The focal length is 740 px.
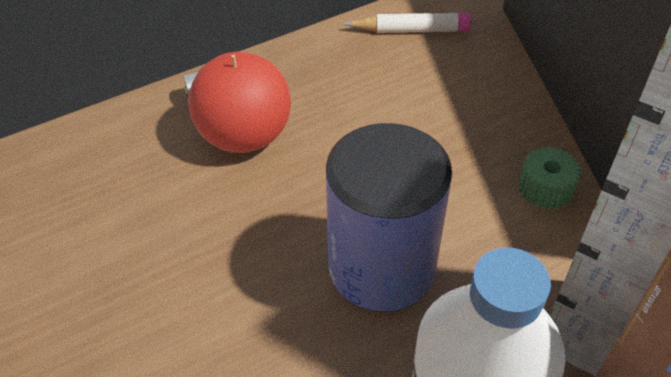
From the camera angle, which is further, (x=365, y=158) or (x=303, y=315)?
(x=303, y=315)

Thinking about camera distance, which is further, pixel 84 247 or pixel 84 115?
pixel 84 115

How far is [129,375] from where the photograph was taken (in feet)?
1.53

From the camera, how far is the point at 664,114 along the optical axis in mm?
308

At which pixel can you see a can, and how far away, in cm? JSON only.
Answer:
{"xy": [386, 214], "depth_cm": 41.1}

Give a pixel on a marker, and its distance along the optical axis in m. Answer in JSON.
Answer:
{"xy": [415, 22], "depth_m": 0.669}

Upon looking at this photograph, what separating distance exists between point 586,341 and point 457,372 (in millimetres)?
162

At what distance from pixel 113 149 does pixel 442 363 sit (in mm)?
367

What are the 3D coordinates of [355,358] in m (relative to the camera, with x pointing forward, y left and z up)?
(0.473, -0.013, -0.108)

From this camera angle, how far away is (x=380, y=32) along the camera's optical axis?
677 mm

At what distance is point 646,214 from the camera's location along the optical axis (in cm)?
35.0

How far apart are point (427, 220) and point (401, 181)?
0.03 m

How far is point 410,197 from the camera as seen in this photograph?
0.41 m

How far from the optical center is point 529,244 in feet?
1.73

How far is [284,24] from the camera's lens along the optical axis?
7.189 feet

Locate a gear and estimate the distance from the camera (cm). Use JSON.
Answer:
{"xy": [549, 177], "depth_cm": 53.7}

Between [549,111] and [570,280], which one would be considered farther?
[549,111]

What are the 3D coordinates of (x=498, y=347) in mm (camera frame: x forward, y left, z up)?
(303, -66, -65)

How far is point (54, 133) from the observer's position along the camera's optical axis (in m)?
0.60

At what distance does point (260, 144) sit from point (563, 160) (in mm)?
226
